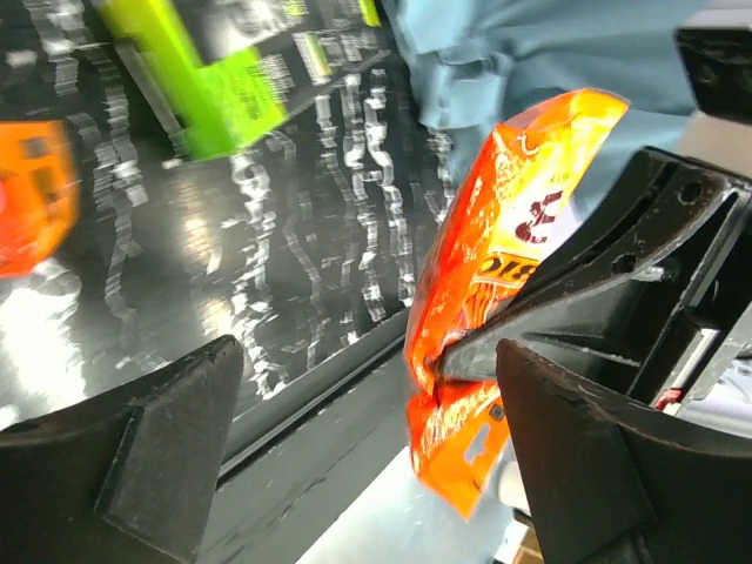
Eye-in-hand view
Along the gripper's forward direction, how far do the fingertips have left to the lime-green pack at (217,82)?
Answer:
0.180 m.
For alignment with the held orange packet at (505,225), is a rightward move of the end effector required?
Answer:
Yes
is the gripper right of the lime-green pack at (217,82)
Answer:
Yes
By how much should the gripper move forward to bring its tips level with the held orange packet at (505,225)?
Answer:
Close to 0.027 m.
